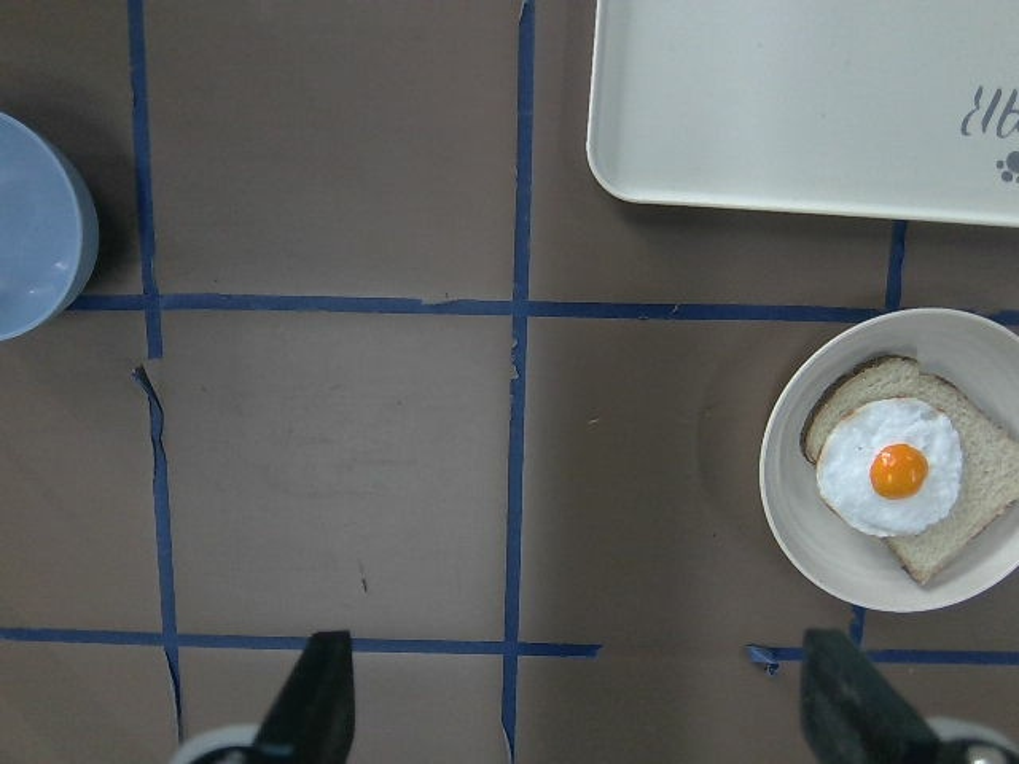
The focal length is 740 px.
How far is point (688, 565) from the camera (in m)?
0.507
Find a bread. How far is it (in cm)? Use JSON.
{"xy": [989, 489], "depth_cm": 47.5}
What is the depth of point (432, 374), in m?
0.487
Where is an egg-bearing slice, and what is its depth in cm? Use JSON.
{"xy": [889, 462], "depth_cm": 46.2}
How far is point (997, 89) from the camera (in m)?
0.454
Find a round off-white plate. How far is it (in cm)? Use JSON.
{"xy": [957, 346], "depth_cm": 46.9}
